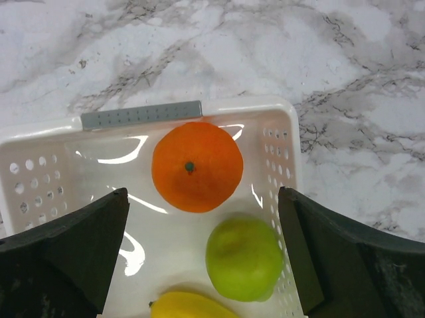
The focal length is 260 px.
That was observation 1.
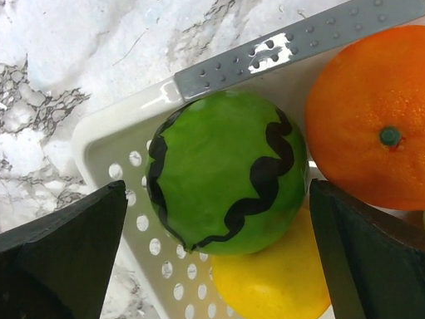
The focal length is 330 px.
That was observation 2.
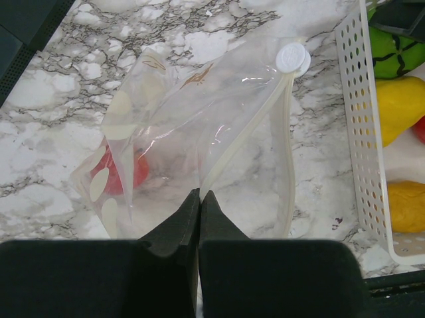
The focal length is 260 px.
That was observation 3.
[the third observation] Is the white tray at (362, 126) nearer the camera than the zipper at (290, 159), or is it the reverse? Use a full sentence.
Comparing how far the white tray at (362, 126) and the zipper at (290, 159) are from the camera, the nearer is the white tray.

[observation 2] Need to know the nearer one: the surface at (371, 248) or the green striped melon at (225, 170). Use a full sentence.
Of the surface at (371, 248) and the green striped melon at (225, 170), the camera is closer to the surface at (371, 248).

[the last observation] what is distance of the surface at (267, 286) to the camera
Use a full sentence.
The camera sees the surface at (267, 286) at a depth of 0.030 m.

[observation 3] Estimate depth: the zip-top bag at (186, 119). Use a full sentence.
The distance from the camera to the zip-top bag at (186, 119) is 0.348 m.

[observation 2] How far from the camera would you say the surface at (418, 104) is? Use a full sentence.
The distance from the camera to the surface at (418, 104) is 0.101 m.

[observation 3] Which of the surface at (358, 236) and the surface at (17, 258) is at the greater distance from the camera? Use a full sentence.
Of the pair the surface at (358, 236) and the surface at (17, 258), the one farther out is the surface at (358, 236).

